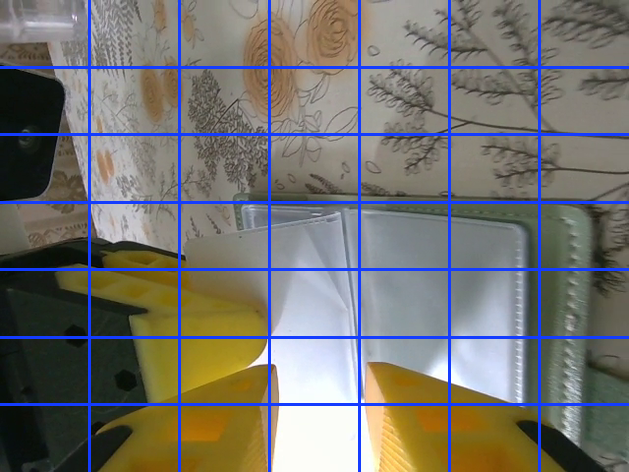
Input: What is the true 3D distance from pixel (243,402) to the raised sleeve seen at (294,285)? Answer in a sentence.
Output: The 3D distance between pixel (243,402) and the raised sleeve seen at (294,285) comes to 52 mm.
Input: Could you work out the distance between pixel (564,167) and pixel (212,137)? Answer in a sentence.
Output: The real-world distance between pixel (564,167) and pixel (212,137) is approximately 177 mm.
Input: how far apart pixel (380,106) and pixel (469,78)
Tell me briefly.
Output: The distance separating pixel (380,106) and pixel (469,78) is roughly 31 mm.
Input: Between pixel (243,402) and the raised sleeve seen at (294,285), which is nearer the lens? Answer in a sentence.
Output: Looking at the raised sleeve seen at (294,285) and pixel (243,402), the camera sits closer to pixel (243,402).
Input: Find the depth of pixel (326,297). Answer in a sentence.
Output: From the viewpoint of this photo, pixel (326,297) is 131 mm away.
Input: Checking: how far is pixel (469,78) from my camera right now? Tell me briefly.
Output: The depth at pixel (469,78) is 100 mm.
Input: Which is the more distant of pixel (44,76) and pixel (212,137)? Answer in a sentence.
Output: Of pixel (44,76) and pixel (212,137), the more remote from the camera is pixel (212,137).
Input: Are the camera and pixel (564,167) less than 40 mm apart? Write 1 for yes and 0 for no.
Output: 0
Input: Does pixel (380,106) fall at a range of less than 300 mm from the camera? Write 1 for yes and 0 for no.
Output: 1
